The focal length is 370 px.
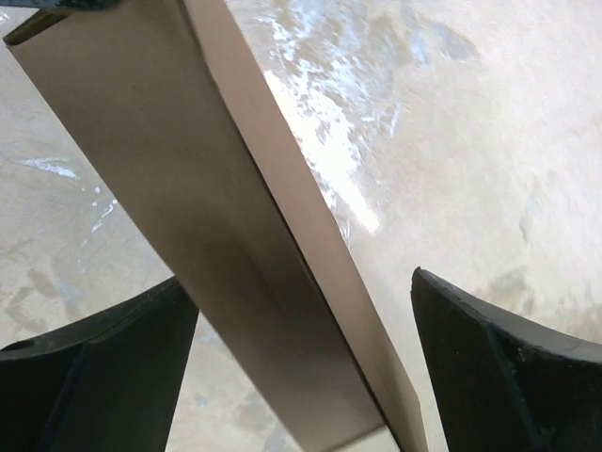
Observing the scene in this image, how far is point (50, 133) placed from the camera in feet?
0.60

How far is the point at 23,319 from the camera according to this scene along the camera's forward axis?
20.6 cm

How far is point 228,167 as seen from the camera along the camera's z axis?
11.0 cm

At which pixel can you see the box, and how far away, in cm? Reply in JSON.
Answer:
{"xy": [216, 235], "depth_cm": 12.1}

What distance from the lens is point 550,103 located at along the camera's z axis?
228mm

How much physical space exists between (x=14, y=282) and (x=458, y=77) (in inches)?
10.76

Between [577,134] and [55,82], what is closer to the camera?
[55,82]

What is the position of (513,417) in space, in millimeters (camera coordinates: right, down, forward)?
(42, 38, 74)

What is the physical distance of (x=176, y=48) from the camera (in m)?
0.09

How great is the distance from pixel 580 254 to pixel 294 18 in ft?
0.83

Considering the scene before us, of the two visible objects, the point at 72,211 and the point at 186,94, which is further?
the point at 72,211

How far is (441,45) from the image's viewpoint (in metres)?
0.20

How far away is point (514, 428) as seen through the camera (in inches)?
2.91

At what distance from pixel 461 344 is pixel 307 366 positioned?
0.203 feet

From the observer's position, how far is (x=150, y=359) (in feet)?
0.33

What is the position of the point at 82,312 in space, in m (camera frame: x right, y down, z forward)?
(-0.130, 0.046, 0.211)

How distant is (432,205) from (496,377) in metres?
0.16

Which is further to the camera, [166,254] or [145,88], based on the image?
[166,254]
